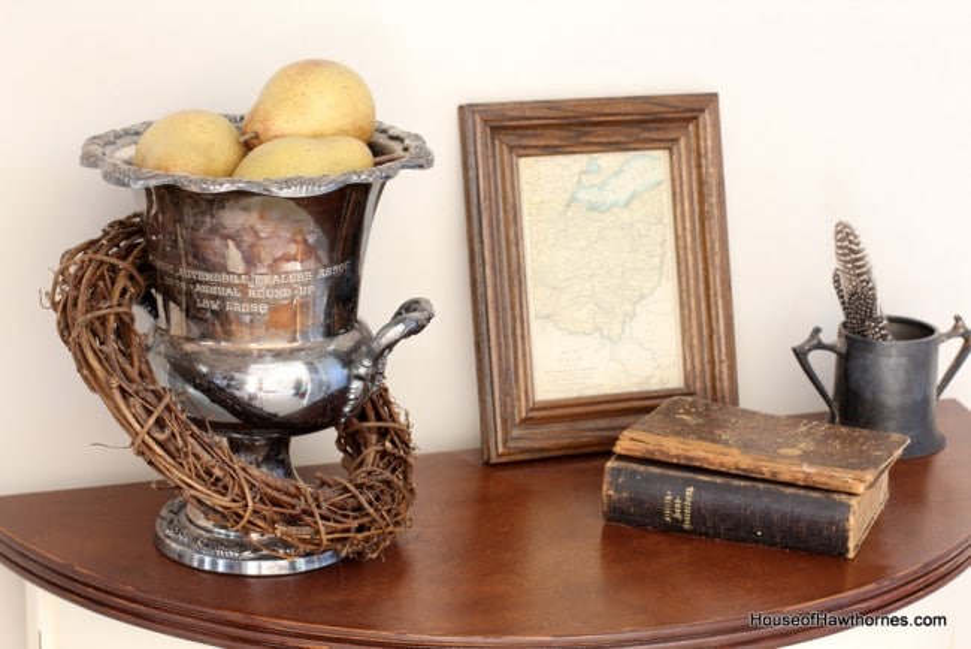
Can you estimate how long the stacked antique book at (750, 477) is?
0.17 metres
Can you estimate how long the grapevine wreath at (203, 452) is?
0.24 metres
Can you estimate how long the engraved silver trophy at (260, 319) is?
0.26 metres
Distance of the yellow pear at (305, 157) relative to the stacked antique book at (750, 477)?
0.33 metres
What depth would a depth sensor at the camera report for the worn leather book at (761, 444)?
1.34 metres
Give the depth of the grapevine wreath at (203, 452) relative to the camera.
1.22 metres
